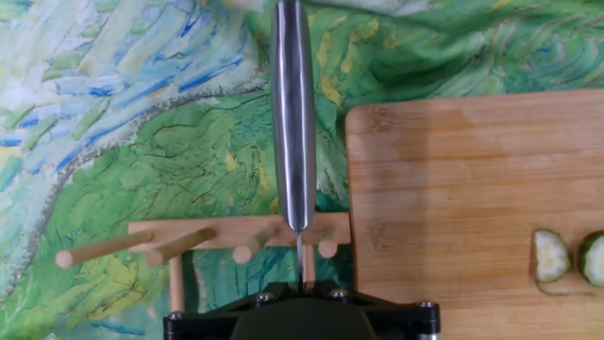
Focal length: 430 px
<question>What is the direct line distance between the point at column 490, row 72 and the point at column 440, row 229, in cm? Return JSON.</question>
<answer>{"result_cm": 11.4}</answer>
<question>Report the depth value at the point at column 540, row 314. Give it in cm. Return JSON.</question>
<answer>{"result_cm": 28.1}</answer>
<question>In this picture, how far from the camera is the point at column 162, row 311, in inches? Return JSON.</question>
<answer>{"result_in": 12.5}</answer>
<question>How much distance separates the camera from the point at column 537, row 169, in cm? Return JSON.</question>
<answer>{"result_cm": 27.9}</answer>
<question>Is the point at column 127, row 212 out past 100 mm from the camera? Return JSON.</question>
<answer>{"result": true}</answer>
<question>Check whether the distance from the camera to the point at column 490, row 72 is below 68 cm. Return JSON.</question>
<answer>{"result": true}</answer>
